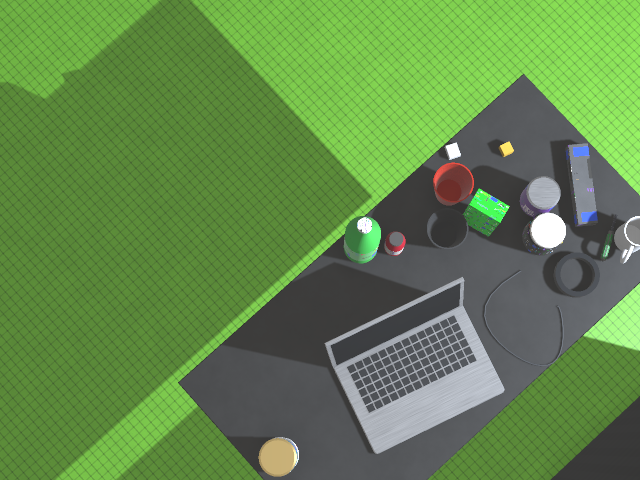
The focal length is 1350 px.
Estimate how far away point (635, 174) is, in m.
3.922
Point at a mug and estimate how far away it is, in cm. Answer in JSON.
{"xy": [628, 238], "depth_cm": 300.4}
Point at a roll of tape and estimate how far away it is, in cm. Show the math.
Pixel: (594, 272)
Endpoints: (561, 291), (592, 259)
Span in pixels = sqrt((592 - 561)^2 + (291 - 259)^2) = 45 px
Actual span ≈ 10.1 cm
Distance = focal length * actual span / span in pixels = 1350 * 10.1 / 45 = 303.0 cm
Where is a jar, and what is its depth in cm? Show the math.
Pixel: (544, 234)
Endpoints: (528, 250), (560, 218)
Span in pixels = sqrt((560 - 528)^2 + (250 - 218)^2) = 45 px
Actual span ≈ 10.4 cm
Distance = focal length * actual span / span in pixels = 1350 * 10.4 / 45 = 312.0 cm
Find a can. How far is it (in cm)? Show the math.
Pixel: (278, 457)
Endpoints: (264, 470), (291, 443)
Span in pixels = sqrt((291 - 264)^2 + (470 - 443)^2) = 38 px
Actual span ≈ 7.3 cm
Distance = focal length * actual span / span in pixels = 1350 * 7.3 / 38 = 259.3 cm
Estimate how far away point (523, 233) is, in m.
2.987
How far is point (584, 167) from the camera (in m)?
2.997
